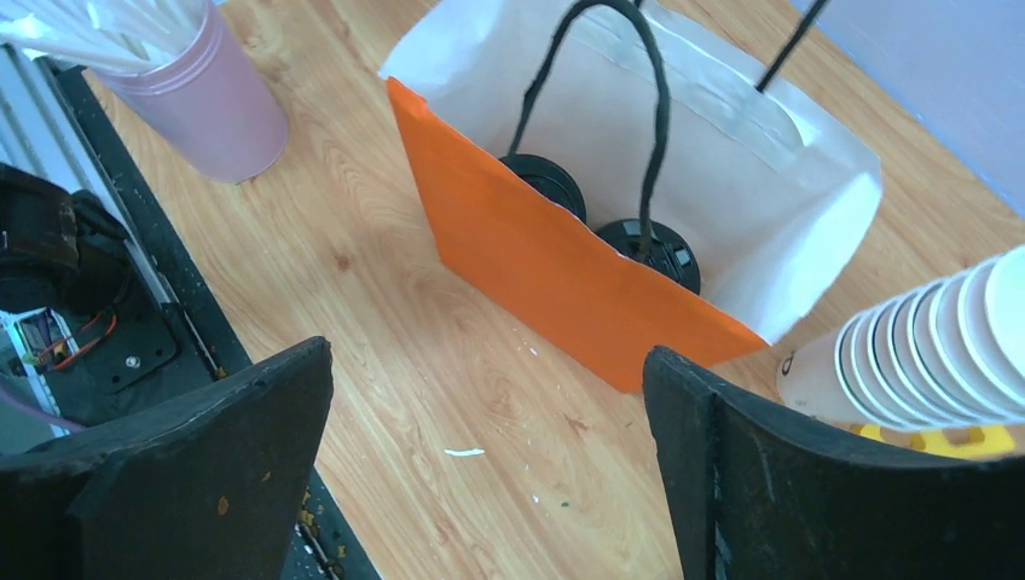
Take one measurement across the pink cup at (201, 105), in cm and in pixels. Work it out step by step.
Physical size ≈ 9.8 cm
Edges: (158, 133), (256, 71)
Apparent size = √((256 − 158)² + (133 − 71)²) = 116 px
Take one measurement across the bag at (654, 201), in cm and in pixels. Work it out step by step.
Physical size ≈ 22.4 cm
Edges: (413, 28), (807, 311)
Apparent size = √((807 − 413)² + (311 − 28)²) = 485 px
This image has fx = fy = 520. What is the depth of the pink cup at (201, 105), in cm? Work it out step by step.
Distance from the camera = focal length × physical size ÷ apparent size = 520 × 9.8 ÷ 116 = 43.9 cm
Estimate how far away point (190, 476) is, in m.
0.083
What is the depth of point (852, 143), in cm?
24.5
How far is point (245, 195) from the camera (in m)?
0.510
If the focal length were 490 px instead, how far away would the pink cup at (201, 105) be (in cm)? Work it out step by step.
Distance from the camera = focal length × physical size ÷ apparent size = 490 × 9.8 ÷ 116 = 41.4 cm
